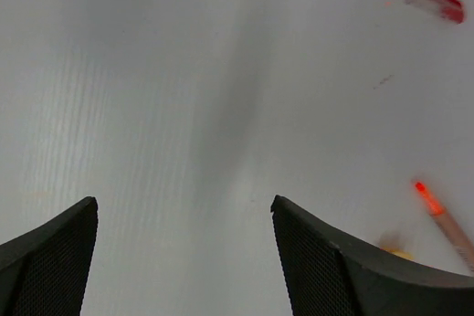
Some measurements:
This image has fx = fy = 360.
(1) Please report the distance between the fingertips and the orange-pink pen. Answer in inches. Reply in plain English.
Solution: The orange-pink pen is 8.2 in away.
